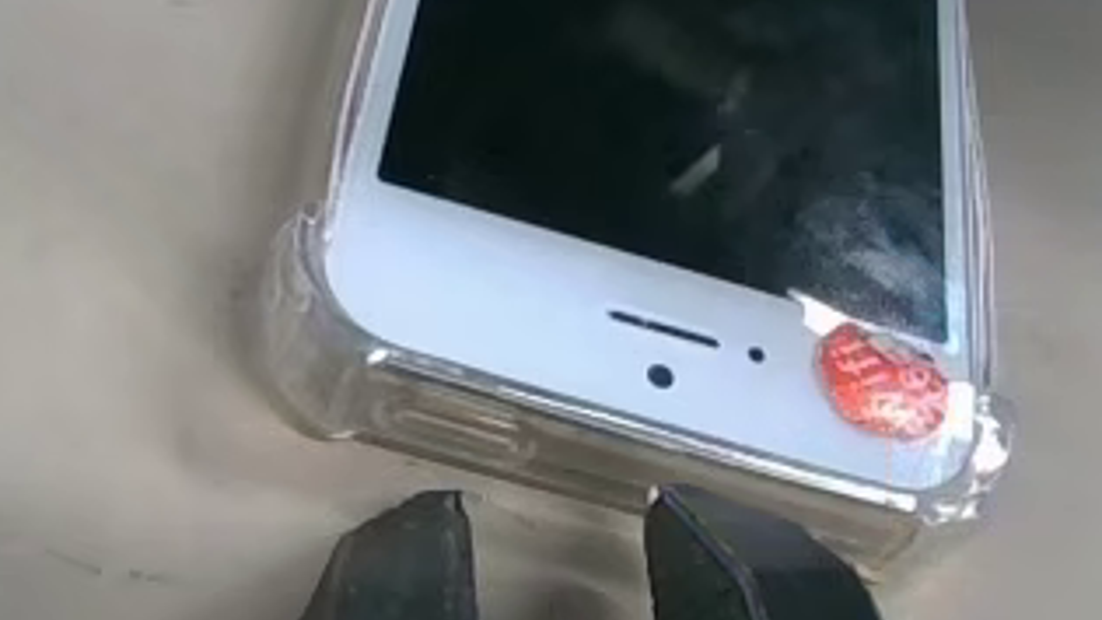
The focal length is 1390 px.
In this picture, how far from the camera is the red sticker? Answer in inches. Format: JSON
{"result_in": 4}
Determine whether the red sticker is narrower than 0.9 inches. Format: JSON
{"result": true}
